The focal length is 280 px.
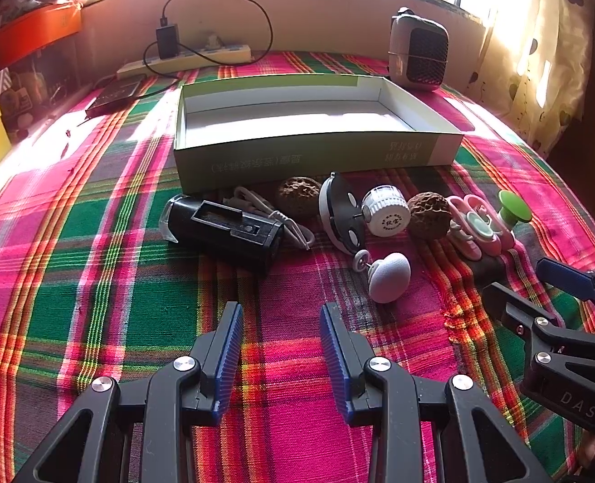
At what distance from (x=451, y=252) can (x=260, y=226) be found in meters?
0.123

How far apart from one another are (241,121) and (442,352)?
0.254 m

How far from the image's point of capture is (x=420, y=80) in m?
0.382

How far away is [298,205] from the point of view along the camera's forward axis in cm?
15.8

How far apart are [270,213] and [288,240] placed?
0.019 meters

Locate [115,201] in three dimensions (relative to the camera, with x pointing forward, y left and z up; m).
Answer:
(0.174, 0.134, 0.030)

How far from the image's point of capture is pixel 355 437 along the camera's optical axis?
9.4cm

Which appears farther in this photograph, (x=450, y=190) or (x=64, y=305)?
(x=450, y=190)

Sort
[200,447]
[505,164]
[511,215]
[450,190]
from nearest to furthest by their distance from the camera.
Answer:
[200,447] < [511,215] < [450,190] < [505,164]

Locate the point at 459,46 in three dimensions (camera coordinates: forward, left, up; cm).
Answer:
(55.1, -47.3, 55.1)

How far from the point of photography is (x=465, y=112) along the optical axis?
378mm

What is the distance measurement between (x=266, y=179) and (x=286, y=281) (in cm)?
8.2

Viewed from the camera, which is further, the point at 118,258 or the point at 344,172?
the point at 344,172

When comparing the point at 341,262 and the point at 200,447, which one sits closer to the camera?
the point at 200,447

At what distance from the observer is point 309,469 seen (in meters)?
0.084

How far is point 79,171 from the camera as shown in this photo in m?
0.198

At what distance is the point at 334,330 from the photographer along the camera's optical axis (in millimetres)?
98

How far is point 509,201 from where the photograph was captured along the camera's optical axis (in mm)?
163

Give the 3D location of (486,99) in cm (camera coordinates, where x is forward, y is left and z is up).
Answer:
(62.8, -58.5, 42.7)

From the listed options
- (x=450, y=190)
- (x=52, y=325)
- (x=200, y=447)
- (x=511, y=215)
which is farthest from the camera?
(x=450, y=190)

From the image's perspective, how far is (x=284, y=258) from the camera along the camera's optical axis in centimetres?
15.3

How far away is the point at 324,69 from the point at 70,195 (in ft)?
1.450
